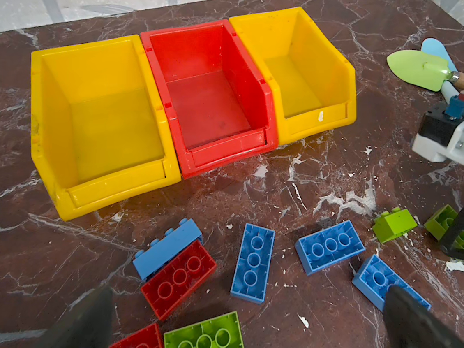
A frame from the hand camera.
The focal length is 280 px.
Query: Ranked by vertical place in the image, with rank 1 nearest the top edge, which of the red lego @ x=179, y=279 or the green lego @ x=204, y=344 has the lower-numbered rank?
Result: the red lego
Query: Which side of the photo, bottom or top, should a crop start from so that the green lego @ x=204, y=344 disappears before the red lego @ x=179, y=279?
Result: bottom
